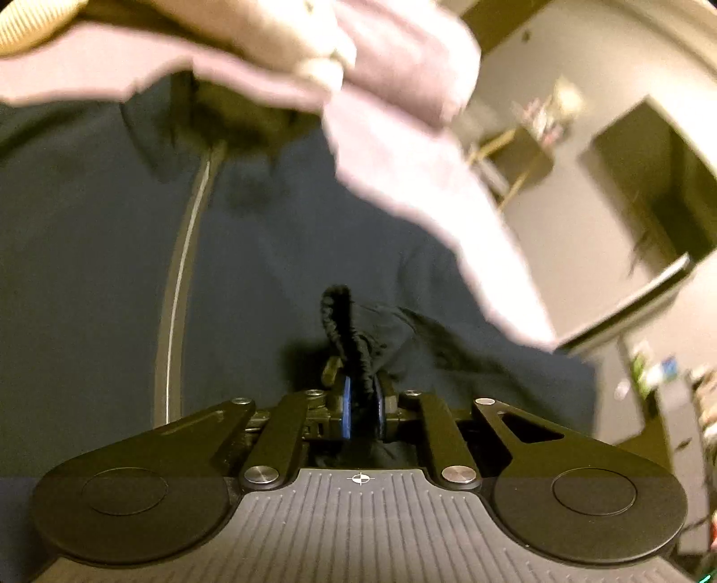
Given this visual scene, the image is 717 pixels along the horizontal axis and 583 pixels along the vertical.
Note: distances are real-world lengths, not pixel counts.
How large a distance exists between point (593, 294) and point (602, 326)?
349 millimetres

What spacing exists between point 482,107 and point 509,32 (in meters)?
1.099

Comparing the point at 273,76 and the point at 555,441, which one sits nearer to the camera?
the point at 555,441

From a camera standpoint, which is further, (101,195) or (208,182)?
(208,182)

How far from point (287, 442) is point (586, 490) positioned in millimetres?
66

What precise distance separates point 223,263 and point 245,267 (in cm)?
1.3

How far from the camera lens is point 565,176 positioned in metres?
1.704

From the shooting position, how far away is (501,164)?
2.043m

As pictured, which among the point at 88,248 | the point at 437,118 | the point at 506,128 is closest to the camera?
the point at 88,248

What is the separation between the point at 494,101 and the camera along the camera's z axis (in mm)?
2194

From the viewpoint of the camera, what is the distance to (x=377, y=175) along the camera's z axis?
1.264ft

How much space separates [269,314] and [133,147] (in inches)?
5.50

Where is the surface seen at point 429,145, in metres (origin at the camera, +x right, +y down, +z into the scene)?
(0.132, -0.292, 0.590)

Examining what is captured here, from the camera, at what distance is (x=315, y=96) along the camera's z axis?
1.342 ft

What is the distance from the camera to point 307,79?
0.406m

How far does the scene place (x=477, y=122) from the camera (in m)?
2.013

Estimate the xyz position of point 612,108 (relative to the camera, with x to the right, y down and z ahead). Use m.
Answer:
(1.586, -1.183, 1.401)

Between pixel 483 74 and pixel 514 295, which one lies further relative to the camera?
pixel 483 74

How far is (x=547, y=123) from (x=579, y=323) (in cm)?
115.4

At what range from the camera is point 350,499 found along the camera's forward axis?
5.4 cm

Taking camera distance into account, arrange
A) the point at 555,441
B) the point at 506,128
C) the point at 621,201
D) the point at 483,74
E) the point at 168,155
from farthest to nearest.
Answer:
the point at 483,74 → the point at 506,128 → the point at 621,201 → the point at 168,155 → the point at 555,441

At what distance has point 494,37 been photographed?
2209 millimetres

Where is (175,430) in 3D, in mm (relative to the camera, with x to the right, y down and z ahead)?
(-46, 33, 70)
